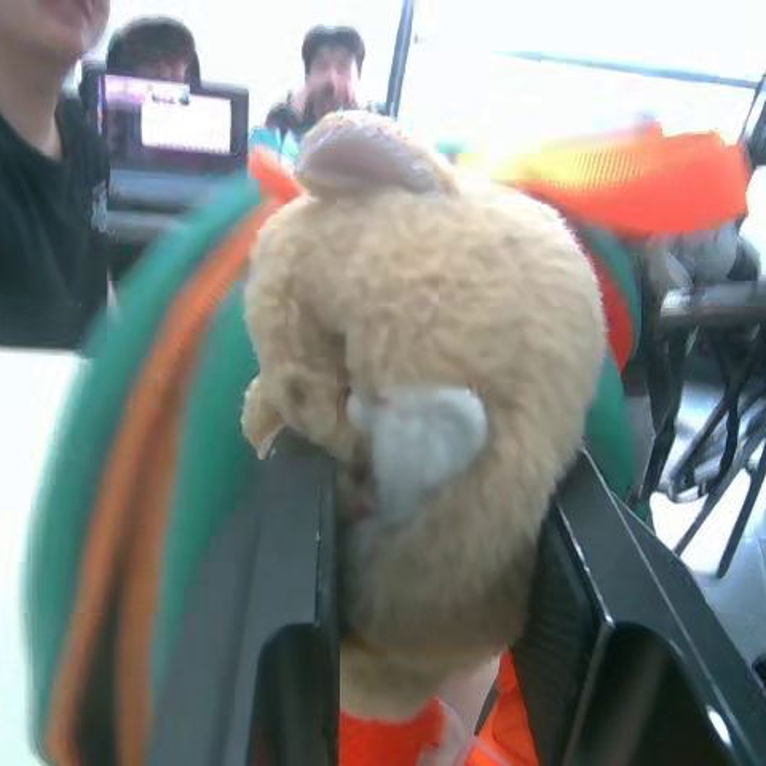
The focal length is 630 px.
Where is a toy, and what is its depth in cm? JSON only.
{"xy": [433, 353], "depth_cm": 7.0}
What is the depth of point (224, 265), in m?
0.113
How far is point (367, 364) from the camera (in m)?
0.075
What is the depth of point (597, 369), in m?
0.075
